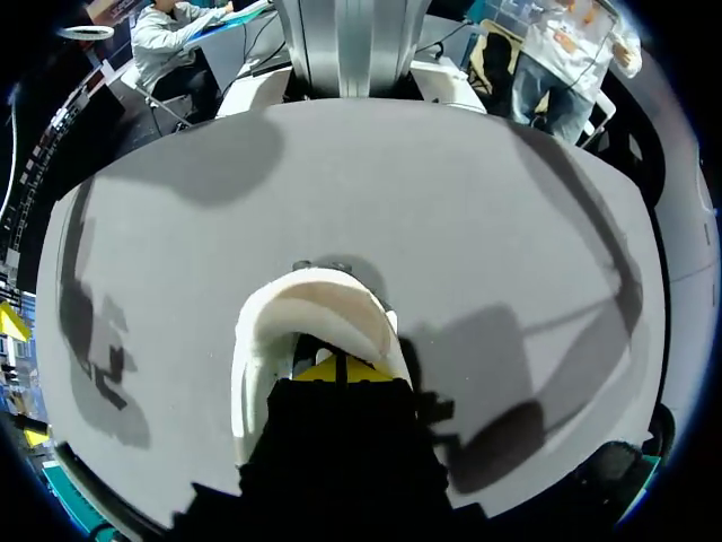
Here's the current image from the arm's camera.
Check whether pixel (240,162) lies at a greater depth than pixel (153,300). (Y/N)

Y.

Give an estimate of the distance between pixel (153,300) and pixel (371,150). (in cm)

26.7 cm.

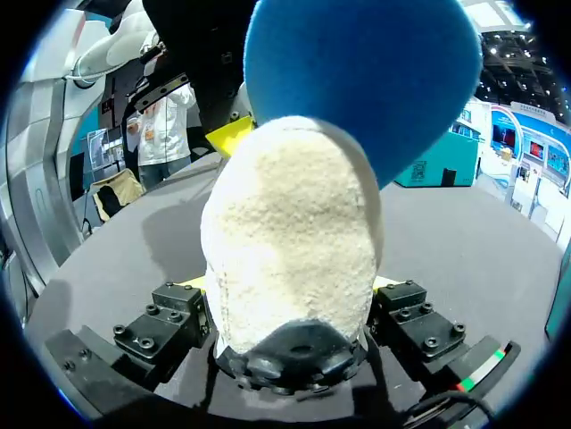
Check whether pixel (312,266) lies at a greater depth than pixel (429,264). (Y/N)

N.

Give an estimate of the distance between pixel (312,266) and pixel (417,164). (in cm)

39.8 cm.

